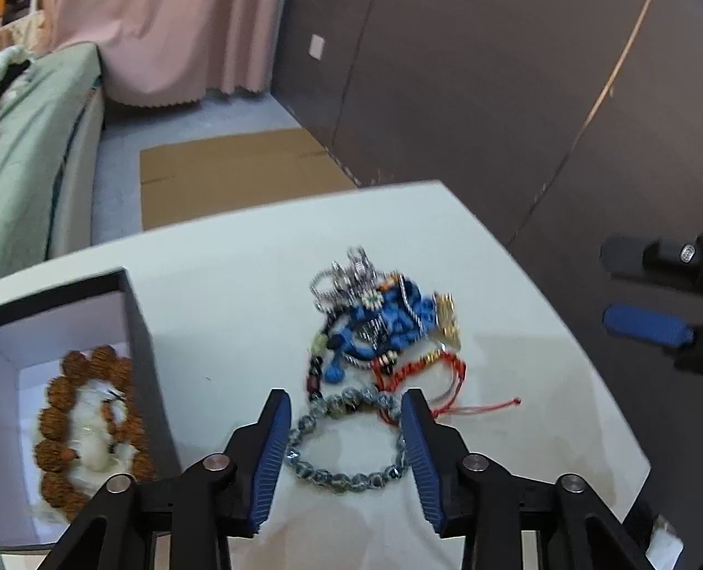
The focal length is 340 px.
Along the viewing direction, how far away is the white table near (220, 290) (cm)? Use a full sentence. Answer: The z-distance from the camera to the white table near (220, 290) is 20.5 cm.
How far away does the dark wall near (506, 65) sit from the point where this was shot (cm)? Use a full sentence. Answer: By my estimate, the dark wall near (506, 65) is 52.6 cm from the camera.
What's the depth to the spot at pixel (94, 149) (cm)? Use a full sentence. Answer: The depth of the spot at pixel (94, 149) is 76.5 cm.
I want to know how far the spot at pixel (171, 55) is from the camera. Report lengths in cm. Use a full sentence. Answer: The camera sees the spot at pixel (171, 55) at a depth of 96.2 cm.
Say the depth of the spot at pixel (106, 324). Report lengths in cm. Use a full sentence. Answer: In this image, the depth of the spot at pixel (106, 324) is roughly 14.1 cm.
